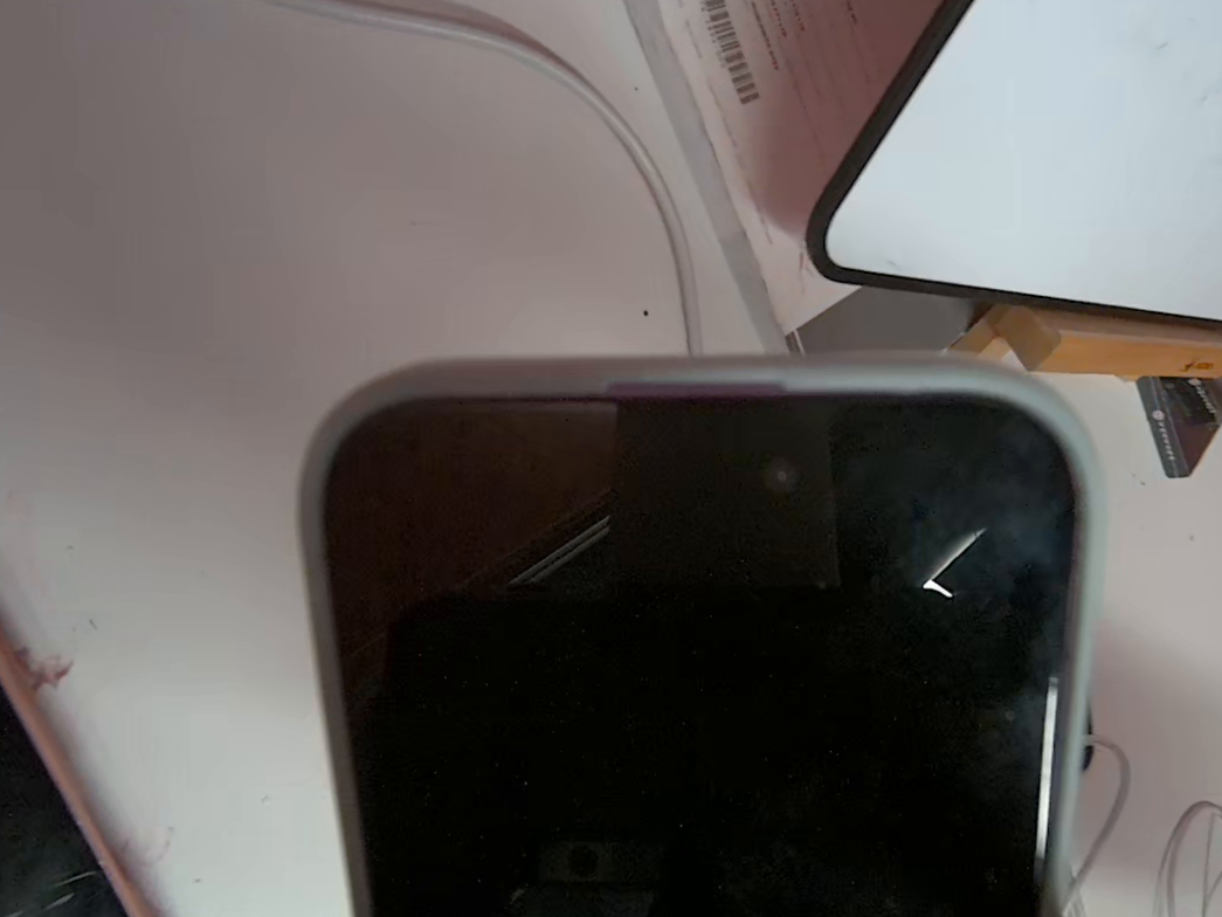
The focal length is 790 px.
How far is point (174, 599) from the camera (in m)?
0.195
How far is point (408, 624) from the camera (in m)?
0.070
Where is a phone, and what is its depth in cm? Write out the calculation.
Position in the image: (703, 602)
Edges: (337, 790), (1071, 790)
Span in the image = 1071 - 337 = 734 px
Physical span ≈ 6.8 cm
Depth = focal length * physical span / span in the image = 790 * 6.8 / 734 = 7.3 cm
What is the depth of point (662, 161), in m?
0.285
